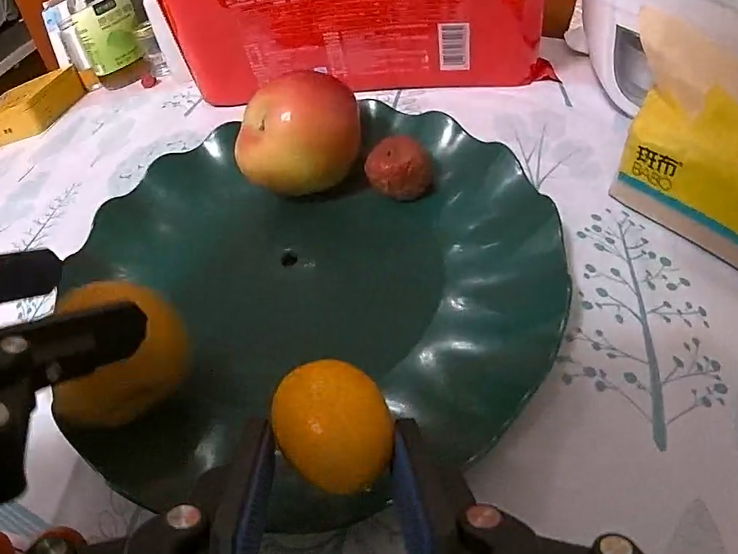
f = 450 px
1. Is it the apple at pixel column 298, row 143 or the small orange at pixel column 330, row 416 that's closer to the camera?
small orange
2. Please work out how wide the small orange at pixel column 330, row 416 is. (in millimeters) No need to be exact. Digits only.
29
3. Which is at a greater distance from the camera, the small yellow fruit at pixel column 117, row 393 or the green plate at pixel column 446, row 293?
green plate
